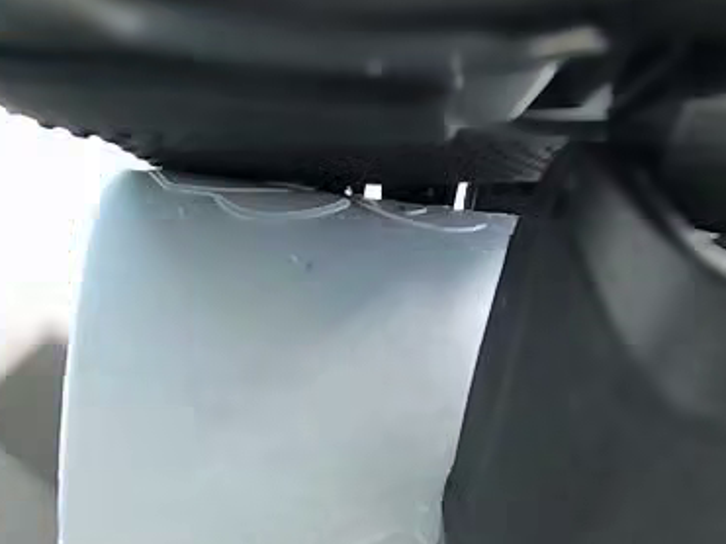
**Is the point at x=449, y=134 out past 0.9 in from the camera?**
yes

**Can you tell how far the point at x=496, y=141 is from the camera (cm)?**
6.5

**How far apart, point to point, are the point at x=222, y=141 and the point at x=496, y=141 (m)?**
0.029

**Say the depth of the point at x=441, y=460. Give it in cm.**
7.6

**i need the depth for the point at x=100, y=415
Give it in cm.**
7.4

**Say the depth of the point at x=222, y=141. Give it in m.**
0.064

